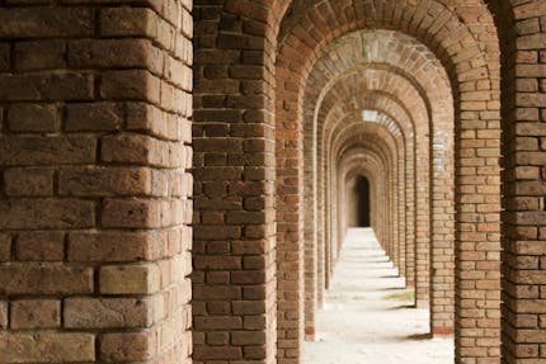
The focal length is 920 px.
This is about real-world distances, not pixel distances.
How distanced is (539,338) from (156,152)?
377 centimetres

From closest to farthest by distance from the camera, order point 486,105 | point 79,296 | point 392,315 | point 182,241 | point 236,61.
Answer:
1. point 79,296
2. point 182,241
3. point 236,61
4. point 486,105
5. point 392,315

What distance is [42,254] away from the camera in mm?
2753

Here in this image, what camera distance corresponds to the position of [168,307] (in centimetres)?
300

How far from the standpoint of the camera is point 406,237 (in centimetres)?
1909

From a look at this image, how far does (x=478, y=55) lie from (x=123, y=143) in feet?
24.0

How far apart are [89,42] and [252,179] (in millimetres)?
3412

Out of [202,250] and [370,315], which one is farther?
[370,315]

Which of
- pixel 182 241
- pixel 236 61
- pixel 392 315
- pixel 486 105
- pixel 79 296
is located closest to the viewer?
pixel 79 296

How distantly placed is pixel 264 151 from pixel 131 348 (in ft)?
11.5

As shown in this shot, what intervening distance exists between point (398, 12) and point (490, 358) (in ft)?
12.3

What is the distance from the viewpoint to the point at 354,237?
44868 mm

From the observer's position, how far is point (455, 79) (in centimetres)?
961

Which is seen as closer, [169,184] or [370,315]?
[169,184]

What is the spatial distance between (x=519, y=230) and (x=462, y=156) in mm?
3574

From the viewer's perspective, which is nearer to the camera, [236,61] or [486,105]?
[236,61]

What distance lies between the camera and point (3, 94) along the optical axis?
2.79m

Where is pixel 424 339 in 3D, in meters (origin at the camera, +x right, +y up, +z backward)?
(2.16, -2.24, -12.95)

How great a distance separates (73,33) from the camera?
9.14 feet

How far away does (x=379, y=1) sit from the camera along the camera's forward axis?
9437 mm

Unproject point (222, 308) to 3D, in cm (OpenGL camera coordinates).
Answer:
(-33, -84, -610)

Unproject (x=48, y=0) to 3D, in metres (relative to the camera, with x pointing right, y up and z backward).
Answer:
(-0.67, 0.55, -2.80)

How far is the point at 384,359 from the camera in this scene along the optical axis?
454 inches
